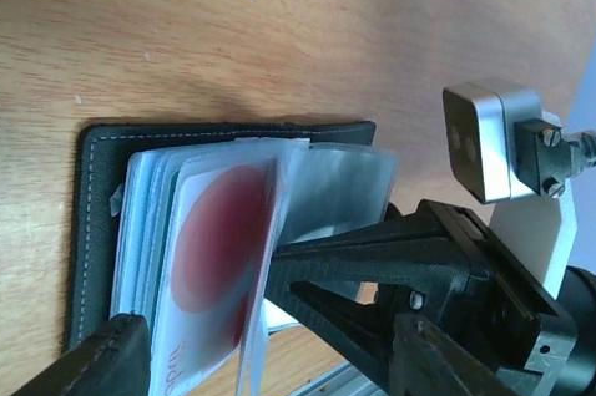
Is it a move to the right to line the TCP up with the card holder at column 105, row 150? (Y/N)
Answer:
N
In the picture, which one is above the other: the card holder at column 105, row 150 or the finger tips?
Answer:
the card holder at column 105, row 150
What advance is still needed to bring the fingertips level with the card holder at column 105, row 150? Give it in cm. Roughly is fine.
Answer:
5
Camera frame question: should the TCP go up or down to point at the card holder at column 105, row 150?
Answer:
up
